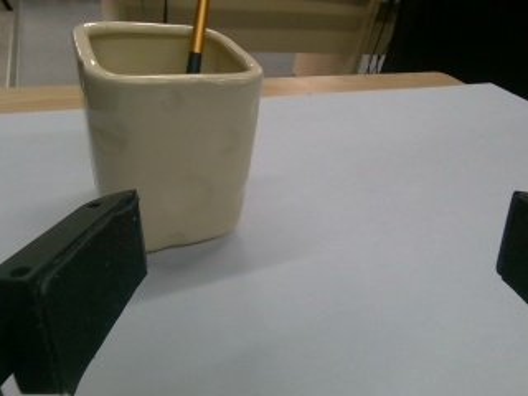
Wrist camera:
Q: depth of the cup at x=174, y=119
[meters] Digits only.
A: 0.160
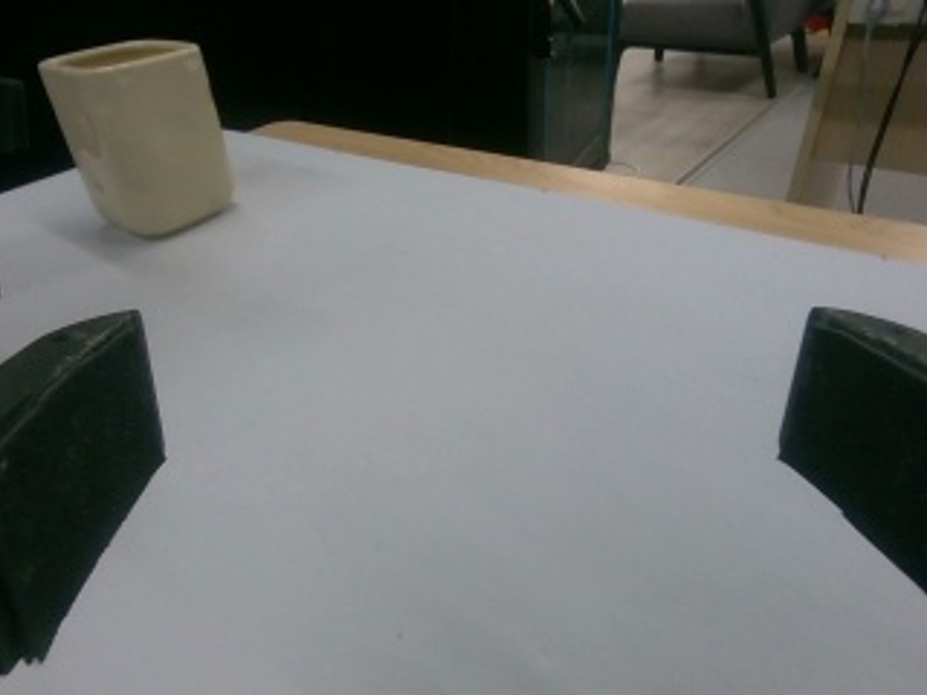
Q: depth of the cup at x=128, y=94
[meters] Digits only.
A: 0.366
